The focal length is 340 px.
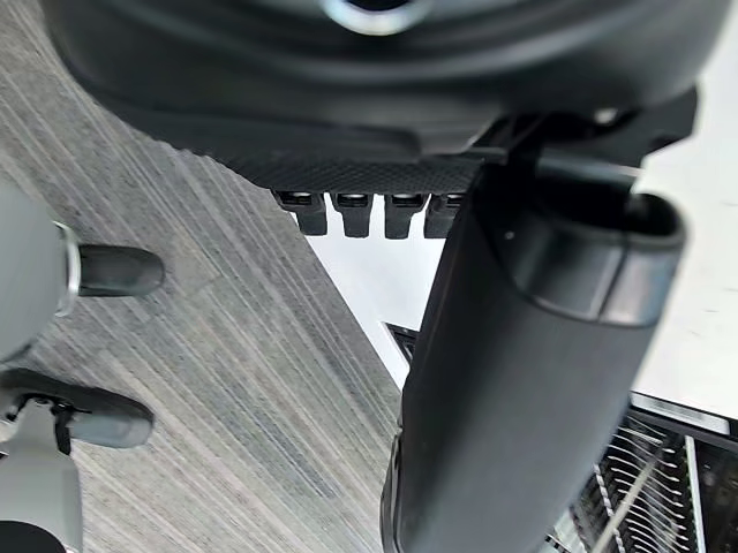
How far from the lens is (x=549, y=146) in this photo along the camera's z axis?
4.5 centimetres

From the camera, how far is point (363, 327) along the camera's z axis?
0.650 meters

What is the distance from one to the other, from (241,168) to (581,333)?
0.074 m

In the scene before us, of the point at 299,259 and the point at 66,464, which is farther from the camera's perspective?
the point at 299,259

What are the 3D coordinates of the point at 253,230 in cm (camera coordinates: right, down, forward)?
(-21.3, -9.7, 54.1)

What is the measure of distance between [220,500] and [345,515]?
0.254m

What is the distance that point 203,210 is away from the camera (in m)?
0.503

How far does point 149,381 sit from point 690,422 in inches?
24.03

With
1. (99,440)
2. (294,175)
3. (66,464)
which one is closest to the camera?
(294,175)

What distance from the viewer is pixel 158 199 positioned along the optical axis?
1.555 ft

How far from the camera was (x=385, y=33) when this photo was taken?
1.44 inches

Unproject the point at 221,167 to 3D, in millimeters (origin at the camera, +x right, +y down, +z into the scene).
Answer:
(-247, -186, 510)

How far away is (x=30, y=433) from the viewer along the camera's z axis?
13.10 inches

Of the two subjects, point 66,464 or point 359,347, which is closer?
point 66,464

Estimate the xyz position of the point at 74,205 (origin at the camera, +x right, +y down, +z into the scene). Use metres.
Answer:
(-0.398, -0.110, 0.429)

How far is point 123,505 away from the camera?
48.6 centimetres

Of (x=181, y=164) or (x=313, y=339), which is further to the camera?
(x=313, y=339)

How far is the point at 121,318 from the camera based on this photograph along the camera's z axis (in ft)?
1.526

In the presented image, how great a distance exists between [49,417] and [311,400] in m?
0.351

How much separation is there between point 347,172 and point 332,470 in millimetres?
698

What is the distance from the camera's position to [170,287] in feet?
1.611

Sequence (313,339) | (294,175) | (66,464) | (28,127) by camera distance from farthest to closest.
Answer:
(313,339) → (28,127) → (66,464) → (294,175)

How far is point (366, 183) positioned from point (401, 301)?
0.384 meters
